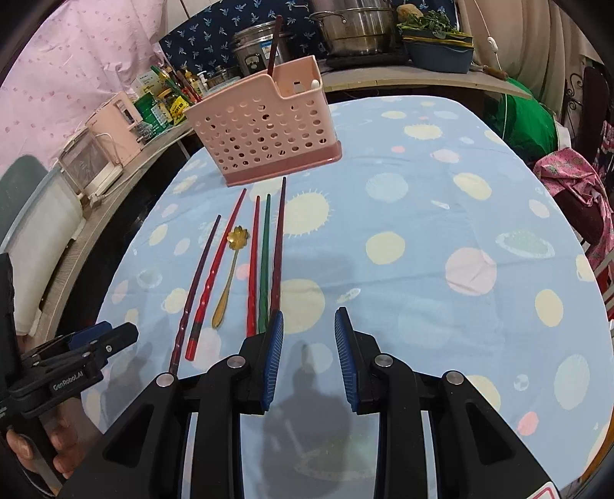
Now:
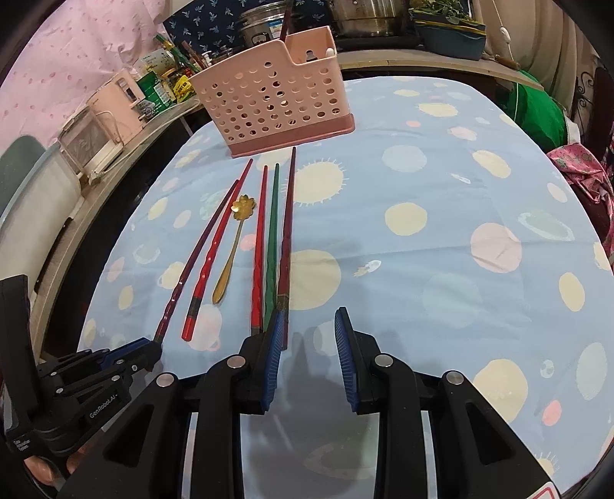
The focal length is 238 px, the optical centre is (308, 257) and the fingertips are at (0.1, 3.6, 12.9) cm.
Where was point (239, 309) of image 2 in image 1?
[236, 333]
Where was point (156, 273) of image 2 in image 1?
[160, 297]
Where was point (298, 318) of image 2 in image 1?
[289, 339]
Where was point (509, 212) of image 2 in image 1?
[486, 235]
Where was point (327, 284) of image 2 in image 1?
[312, 311]
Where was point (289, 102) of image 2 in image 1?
[278, 134]
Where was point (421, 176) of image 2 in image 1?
[402, 204]
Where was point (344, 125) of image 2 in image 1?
[332, 154]
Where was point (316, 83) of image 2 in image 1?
[303, 115]
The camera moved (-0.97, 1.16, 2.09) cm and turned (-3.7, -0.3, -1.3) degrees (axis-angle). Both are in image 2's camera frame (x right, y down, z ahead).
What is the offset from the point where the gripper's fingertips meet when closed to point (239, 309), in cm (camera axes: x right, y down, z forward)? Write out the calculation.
Same point in image 1: (236, 333)
Lens distortion: small
Without the rotation = (236, 333) rotated by (3.7, 0.3, 1.3) degrees = (237, 315)
Parallax in y = 315 - 309 = 6 px, too small to triangulate
Depth by eye ≈ 17.8 cm
Right of the camera ≈ -5.4 cm
Down from the camera ≈ 4.0 cm
From the fingertips = (right, down, depth) - fingertips = (-5.4, 4.0, 17.8) - (0.1, 3.6, 12.9) = (-5.5, 0.4, 4.9) cm
Is that point where the fingertips would close? no
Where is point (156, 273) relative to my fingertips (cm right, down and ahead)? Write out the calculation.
Same point in image 1: (160, 297)
Lens distortion: too large to triangulate
Depth by eye ≈ 23.3 cm
Right of the camera ≈ -17.4 cm
Down from the camera ≈ 1.7 cm
From the fingertips = (right, down, depth) - fingertips = (-17.4, 1.7, 23.3) - (0.1, 3.6, 12.9) = (-17.5, -1.9, 10.4) cm
Is that point where the fingertips would close? no
